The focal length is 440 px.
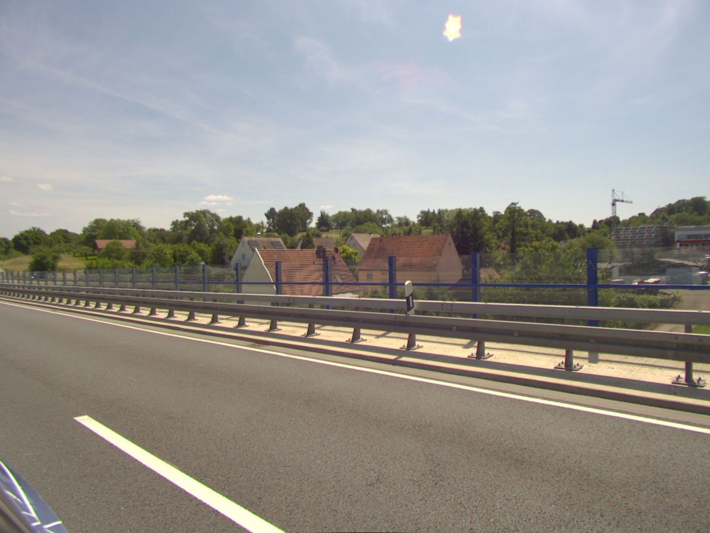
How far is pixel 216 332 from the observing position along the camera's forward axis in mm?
10949

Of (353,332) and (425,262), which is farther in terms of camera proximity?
(425,262)

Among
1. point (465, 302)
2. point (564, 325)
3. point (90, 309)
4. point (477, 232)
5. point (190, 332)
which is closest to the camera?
point (564, 325)

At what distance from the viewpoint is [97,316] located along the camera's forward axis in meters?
16.2

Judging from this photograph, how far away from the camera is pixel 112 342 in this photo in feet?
33.8

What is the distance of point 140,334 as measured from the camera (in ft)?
38.1

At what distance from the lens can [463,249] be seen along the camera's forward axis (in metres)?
76.5

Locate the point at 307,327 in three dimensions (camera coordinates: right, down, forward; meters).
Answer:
(-1.00, 1.27, 9.51)

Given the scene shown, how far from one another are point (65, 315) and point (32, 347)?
31.0ft

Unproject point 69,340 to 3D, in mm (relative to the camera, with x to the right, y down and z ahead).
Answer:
(-6648, 1678, 10557)

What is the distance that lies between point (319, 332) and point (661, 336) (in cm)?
646

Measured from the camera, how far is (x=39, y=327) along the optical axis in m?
13.7

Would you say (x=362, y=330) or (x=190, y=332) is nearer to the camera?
(x=362, y=330)

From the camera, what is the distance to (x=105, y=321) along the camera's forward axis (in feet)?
49.5

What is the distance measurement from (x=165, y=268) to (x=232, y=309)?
229 feet

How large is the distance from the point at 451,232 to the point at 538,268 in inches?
1742

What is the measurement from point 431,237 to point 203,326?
5999cm

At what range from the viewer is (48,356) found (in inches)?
334

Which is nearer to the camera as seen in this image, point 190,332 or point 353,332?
point 353,332

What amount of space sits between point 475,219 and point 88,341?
73276 millimetres

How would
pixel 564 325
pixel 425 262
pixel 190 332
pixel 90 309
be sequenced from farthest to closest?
pixel 425 262 > pixel 90 309 > pixel 190 332 > pixel 564 325

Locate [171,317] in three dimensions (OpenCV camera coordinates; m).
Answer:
(-5.73, 1.55, 14.09)

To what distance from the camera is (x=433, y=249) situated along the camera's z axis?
221 ft
